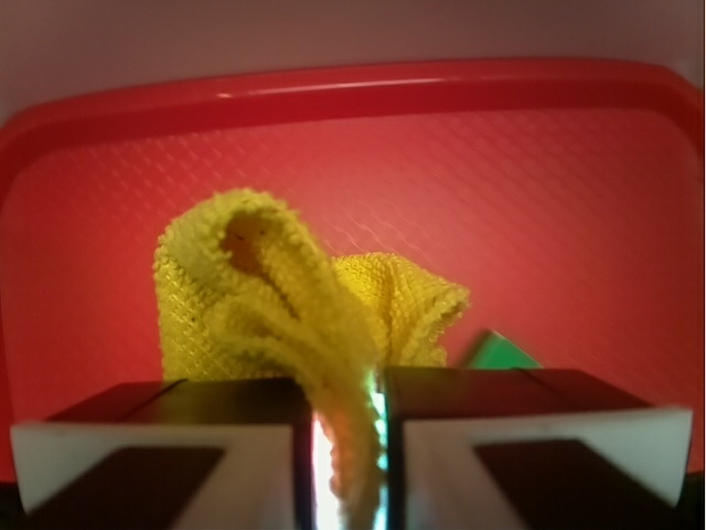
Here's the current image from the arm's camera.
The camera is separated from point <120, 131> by 171 mm.
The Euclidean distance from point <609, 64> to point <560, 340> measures 143 mm.
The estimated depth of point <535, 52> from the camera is 168 mm.
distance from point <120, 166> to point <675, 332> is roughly 298 mm
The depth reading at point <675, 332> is 175 mm.
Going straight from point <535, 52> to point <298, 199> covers 137 mm.
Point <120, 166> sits 174 mm from the camera.
